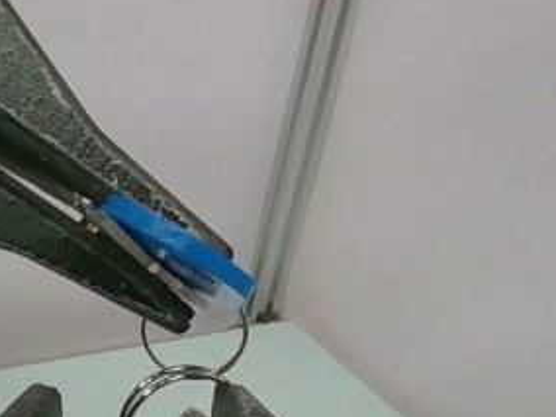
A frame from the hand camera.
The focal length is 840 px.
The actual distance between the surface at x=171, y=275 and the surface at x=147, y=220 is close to 1 centimeter.
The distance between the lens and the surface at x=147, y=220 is 12 centimeters.
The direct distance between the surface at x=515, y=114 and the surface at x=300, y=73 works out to 22 centimeters.
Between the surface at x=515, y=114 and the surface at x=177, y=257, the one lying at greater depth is the surface at x=515, y=114.
